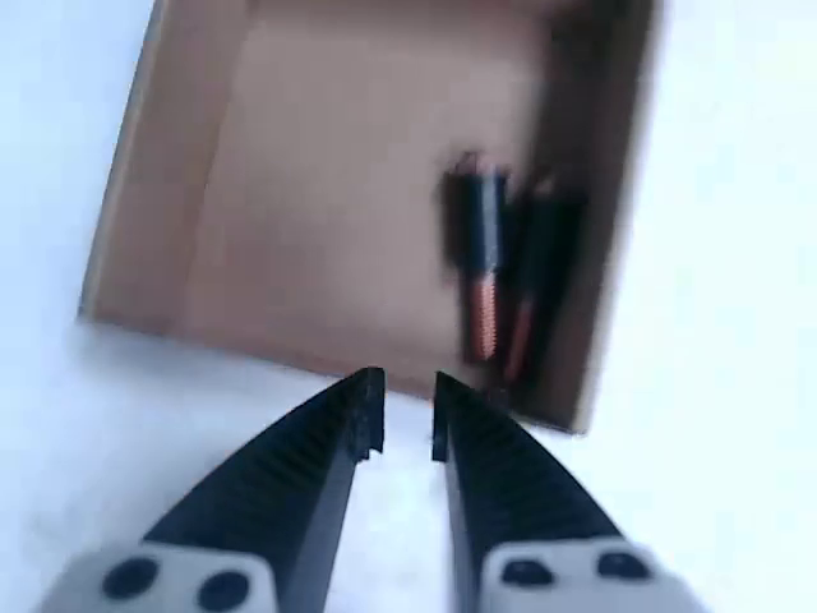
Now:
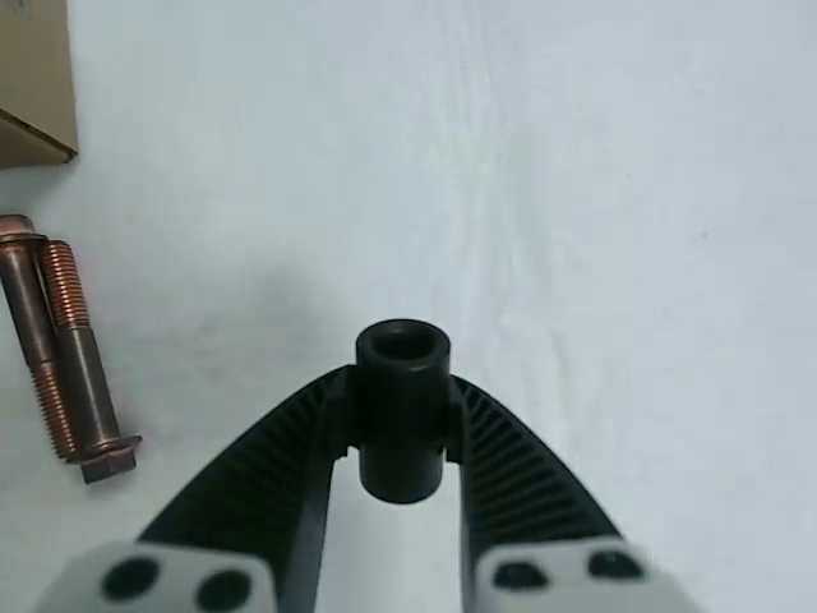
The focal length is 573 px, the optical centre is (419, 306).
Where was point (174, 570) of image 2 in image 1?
on the gripper
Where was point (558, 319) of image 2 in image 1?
out of view
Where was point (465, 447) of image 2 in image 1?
on the gripper
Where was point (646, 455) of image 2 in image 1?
out of view
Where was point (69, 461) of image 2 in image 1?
out of view
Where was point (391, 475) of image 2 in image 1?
out of view
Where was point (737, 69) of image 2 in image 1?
out of view
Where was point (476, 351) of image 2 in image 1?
out of view
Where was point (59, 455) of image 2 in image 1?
out of view
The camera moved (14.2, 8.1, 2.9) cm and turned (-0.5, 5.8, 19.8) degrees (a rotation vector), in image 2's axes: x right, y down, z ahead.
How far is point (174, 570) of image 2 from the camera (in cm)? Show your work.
In image 1: it moves with the camera, so can't triangulate
Depth by eye ≈ 7.2 cm
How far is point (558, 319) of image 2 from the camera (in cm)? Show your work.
In image 1: out of view, so can't triangulate
Depth by eye ≈ 17.9 cm
